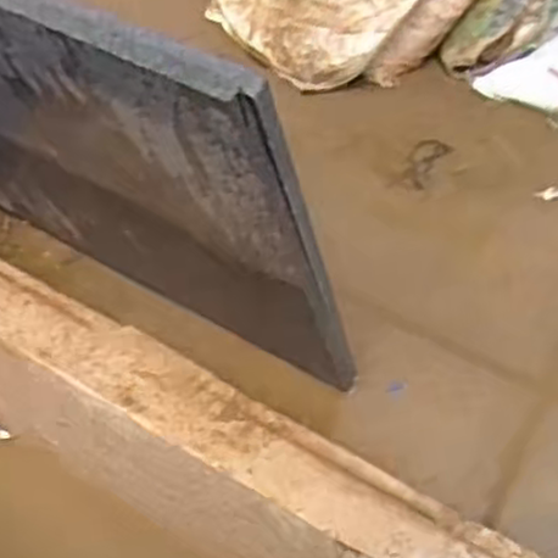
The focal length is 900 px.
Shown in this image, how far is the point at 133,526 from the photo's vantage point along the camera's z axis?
113.3cm

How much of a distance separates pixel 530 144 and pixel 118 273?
82.3cm

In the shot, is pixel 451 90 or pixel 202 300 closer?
pixel 202 300

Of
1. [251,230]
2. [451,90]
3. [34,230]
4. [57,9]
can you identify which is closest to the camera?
[57,9]

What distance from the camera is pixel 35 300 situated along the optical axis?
1165mm

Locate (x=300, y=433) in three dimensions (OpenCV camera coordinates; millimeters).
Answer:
(24, 179, 1031)

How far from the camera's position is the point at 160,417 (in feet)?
3.388

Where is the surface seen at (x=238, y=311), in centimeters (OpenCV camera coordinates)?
(-5.2, 4.2, 113.5)

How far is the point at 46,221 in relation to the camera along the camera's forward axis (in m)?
1.250

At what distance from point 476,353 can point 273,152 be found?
4.738 ft

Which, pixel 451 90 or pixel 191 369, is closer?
pixel 191 369

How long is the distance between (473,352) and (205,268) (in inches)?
42.69

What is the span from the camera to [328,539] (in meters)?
0.935

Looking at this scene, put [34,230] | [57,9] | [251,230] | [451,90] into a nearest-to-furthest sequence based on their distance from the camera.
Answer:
[57,9] → [251,230] → [34,230] → [451,90]

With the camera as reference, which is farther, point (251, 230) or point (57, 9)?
point (251, 230)

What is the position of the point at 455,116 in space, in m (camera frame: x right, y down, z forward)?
(0.320, -0.293, 1.701)

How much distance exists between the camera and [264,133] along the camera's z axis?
2.212 feet

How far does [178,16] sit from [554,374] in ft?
3.560

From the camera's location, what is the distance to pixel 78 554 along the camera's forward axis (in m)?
1.162

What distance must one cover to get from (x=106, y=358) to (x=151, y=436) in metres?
0.127

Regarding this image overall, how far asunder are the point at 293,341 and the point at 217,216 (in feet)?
1.086

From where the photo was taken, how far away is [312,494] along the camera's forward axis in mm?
962

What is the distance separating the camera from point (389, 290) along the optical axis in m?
2.106
